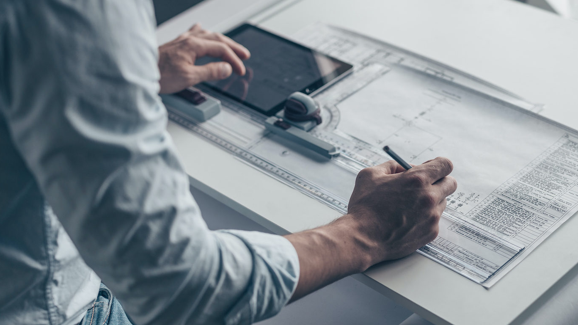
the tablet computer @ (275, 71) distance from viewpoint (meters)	1.202
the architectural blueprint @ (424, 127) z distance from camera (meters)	1.085
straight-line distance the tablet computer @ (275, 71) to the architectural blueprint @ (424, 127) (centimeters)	21.8
